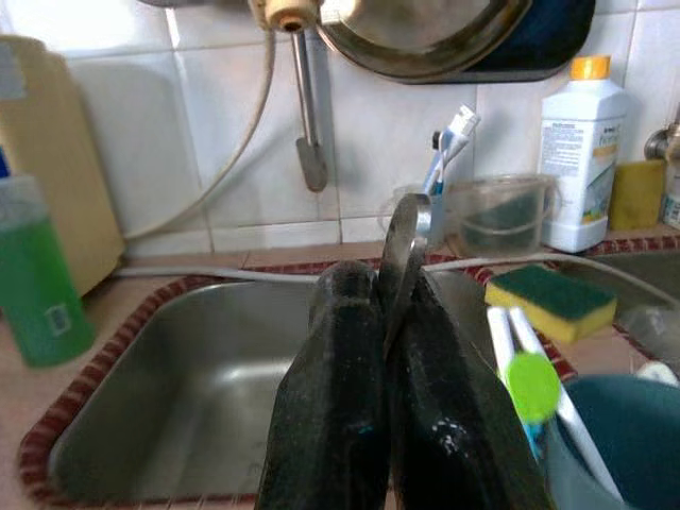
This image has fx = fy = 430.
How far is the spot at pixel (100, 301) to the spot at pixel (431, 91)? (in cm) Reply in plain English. They're about 48.9 centimeters apart.
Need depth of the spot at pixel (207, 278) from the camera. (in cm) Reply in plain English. It's 56.0 centimeters away.
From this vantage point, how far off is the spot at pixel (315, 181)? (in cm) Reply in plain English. It's roughly 52.3 centimeters from the lens.
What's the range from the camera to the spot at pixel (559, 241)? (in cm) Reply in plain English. It's 53.9 centimeters away.
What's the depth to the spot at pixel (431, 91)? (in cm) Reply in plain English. Somewhere near 55.4 centimeters.
